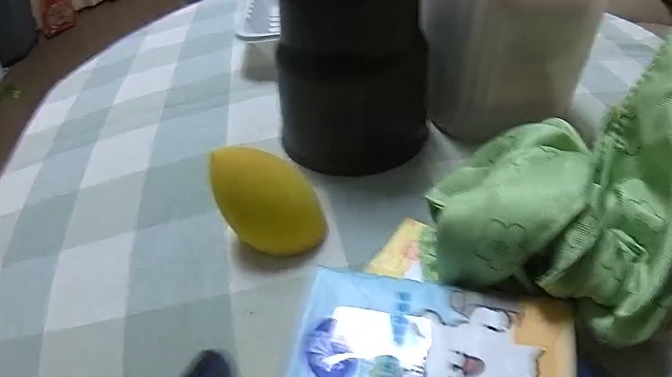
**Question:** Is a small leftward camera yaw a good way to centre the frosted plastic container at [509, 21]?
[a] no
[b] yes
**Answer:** [a] no

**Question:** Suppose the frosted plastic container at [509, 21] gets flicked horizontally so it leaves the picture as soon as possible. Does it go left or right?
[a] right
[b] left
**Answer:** [a] right

